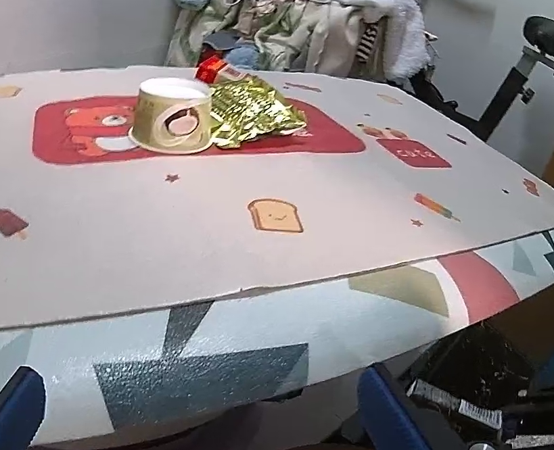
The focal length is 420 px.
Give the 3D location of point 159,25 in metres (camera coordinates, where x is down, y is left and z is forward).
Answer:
(-0.676, 0.364, 1.240)

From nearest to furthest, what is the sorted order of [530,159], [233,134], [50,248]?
[50,248]
[233,134]
[530,159]

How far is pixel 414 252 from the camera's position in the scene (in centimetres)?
33.5

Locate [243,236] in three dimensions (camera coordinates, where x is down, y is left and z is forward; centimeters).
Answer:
(0.8, 2.4, 30.0)

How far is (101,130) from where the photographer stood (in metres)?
0.399

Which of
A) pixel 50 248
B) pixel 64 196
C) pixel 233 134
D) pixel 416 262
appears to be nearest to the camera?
pixel 50 248

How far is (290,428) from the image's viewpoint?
0.701 metres

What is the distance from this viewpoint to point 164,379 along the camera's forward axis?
0.640 feet

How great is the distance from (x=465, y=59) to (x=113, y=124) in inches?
59.15

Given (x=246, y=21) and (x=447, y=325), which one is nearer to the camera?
(x=447, y=325)

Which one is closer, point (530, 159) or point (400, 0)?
point (400, 0)

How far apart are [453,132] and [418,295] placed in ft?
1.648

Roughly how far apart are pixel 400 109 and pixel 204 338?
619 mm

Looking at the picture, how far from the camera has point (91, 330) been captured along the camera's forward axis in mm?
202

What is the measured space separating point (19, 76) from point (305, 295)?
0.544 m

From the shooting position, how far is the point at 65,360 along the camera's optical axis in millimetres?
184

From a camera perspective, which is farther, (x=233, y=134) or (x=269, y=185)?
(x=233, y=134)

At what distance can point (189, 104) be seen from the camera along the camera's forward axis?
14.43 inches

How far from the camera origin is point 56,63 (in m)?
1.071

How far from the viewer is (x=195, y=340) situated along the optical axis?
8.56 inches

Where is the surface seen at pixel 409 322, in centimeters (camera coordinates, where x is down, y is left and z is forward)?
(6.6, -9.5, 27.7)

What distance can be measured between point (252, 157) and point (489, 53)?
56.10 inches

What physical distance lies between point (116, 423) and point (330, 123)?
18.26 inches
